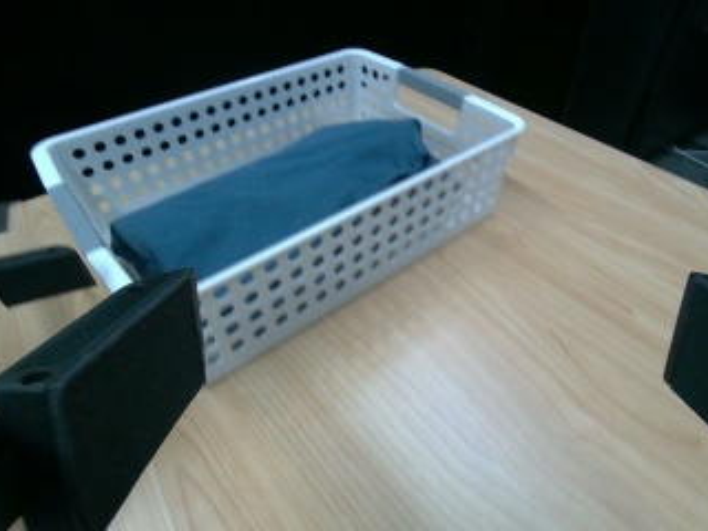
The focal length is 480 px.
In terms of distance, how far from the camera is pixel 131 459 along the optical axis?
7.3 centimetres

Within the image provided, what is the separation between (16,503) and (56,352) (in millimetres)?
18

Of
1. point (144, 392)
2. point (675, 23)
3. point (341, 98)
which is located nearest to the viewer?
point (144, 392)

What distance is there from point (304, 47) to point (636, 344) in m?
1.095

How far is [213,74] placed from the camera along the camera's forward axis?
1.105 metres

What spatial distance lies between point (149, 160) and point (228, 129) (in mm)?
72

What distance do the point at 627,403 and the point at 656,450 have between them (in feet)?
0.094

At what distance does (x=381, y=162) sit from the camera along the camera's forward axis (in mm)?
359

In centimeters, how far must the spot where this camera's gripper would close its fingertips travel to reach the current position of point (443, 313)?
22.1

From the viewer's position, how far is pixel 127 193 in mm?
401

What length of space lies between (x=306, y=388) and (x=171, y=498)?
0.088m

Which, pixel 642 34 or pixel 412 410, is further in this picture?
pixel 642 34

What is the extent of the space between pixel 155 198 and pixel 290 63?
0.886 metres

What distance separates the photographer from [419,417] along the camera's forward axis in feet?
0.888

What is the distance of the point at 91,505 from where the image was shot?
0.209ft

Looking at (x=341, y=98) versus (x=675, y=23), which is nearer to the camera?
(x=341, y=98)

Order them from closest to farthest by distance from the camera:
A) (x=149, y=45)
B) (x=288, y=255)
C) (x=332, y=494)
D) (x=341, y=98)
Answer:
1. (x=332, y=494)
2. (x=288, y=255)
3. (x=341, y=98)
4. (x=149, y=45)

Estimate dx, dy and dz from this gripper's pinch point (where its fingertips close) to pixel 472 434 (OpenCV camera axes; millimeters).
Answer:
(49, 87, 149)

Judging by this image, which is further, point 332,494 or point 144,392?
point 332,494

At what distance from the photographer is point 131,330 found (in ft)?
0.235

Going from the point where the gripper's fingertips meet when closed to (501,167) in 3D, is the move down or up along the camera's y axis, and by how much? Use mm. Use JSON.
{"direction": "up", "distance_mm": 81}

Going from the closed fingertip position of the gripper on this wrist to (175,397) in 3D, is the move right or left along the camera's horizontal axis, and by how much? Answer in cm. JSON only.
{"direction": "left", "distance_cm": 4.6}

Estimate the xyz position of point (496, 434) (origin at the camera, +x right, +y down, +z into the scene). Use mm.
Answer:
(79, 93, 260)

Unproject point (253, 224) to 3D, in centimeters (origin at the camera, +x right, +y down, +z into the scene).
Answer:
(-6.6, -2.7, 32.1)

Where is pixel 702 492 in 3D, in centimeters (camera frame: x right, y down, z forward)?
(17.6, 11.5, 23.0)

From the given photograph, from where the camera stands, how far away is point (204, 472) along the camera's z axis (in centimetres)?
25.5

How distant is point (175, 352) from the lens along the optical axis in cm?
8.4
